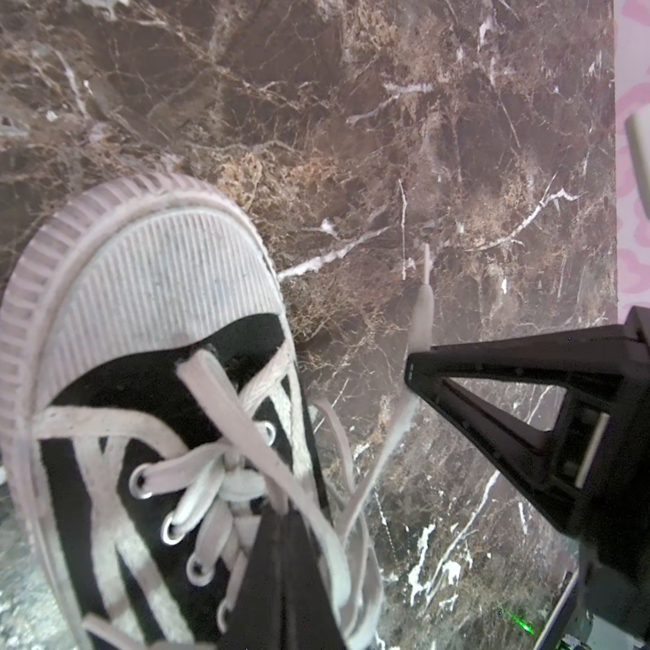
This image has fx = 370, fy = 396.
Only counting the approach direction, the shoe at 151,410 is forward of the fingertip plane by 0.025 meters.
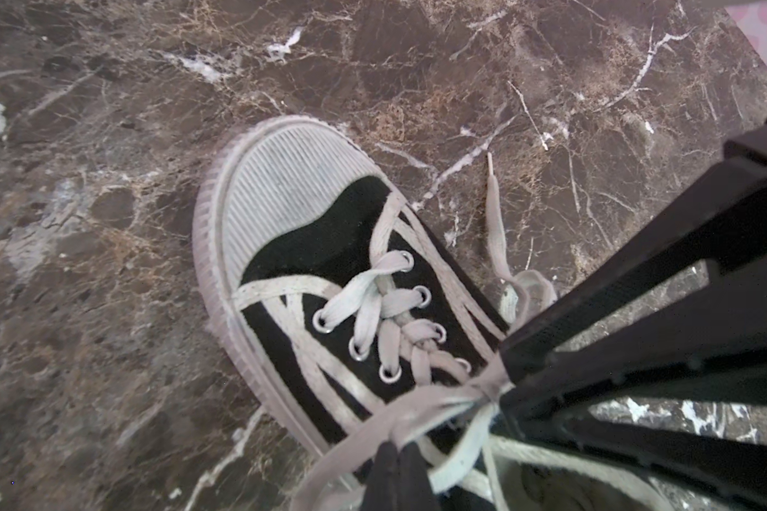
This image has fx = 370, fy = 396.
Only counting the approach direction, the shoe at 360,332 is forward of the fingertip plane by 0.048 meters.
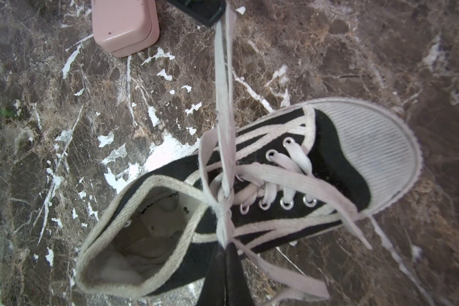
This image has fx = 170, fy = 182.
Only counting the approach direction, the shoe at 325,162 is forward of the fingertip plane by 0.044 meters.
